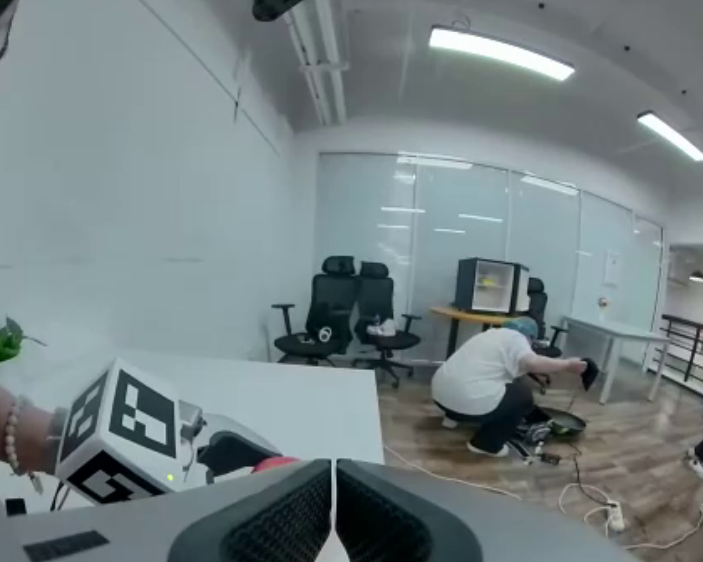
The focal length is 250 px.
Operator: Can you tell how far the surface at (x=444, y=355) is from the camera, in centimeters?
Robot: Roughly 272.2 centimeters from the viewpoint.
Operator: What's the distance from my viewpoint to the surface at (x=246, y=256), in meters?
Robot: The camera is 1.723 meters from the surface at (x=246, y=256).
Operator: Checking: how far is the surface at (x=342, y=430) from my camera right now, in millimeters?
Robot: Around 385 millimeters.
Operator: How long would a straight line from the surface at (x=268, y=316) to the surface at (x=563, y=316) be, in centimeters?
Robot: Looks like 337.9 centimeters.
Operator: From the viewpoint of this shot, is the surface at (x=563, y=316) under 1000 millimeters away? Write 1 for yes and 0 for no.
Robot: 0
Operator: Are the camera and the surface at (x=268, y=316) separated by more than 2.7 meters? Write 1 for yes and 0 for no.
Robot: 0
